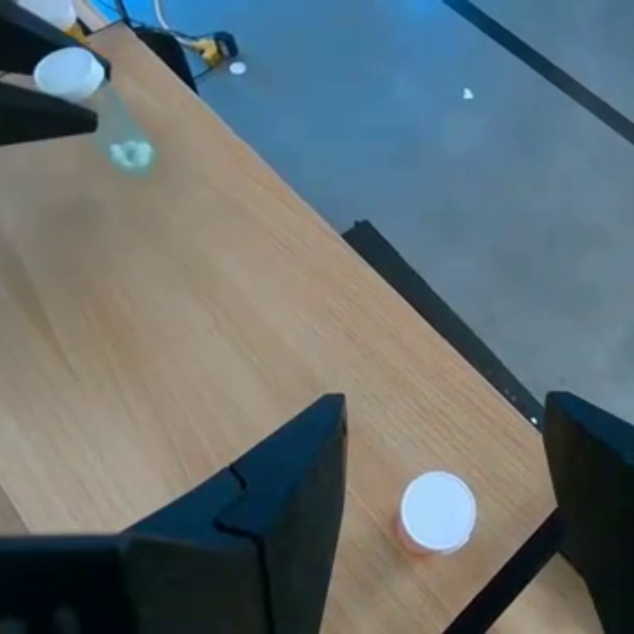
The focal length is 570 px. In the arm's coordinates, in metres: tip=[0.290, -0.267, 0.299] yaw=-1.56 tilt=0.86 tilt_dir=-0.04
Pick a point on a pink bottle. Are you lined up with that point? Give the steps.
Pink bottle: pixel (439, 511)
Going straight down, the gripper lands at: (414, 509)
Error right in the picture ≈ 0.009 m
Error up in the picture ≈ -0.001 m
Picture right, in the arm's axes = (cos(yaw), sin(yaw)) = (cos(-1.56), sin(-1.56)) = (0.011, -1.000)
Picture up, in the arm's axes = (-sin(yaw), cos(yaw)) = (1.000, 0.011)
Move = error right × picture right + error up × picture up = 0.009 × (0.011, -1.000) + (-0.001) × (1.000, 0.011) = (-0.001, -0.009) m
Target = tip + move = (0.290, -0.267) + (-0.001, -0.009) = (0.289, -0.276) m
Length of the move = √((-0.001)² + (-0.009)²) = 0.009 m
Lined up (within 0.02 m)? 0.009 < 0.02, so yes
